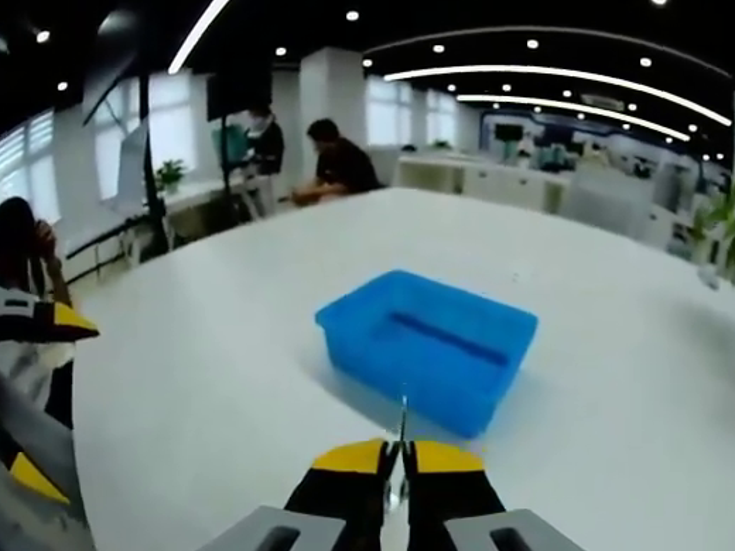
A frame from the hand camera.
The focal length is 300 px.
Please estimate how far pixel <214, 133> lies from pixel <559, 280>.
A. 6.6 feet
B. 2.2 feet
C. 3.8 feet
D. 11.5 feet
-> A.
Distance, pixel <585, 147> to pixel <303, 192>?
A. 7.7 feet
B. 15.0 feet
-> B.
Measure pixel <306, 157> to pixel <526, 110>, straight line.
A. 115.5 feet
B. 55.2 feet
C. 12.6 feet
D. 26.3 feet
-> C.
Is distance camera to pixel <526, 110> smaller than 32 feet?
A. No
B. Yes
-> B.
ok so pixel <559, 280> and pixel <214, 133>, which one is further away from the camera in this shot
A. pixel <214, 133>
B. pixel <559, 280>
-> A.
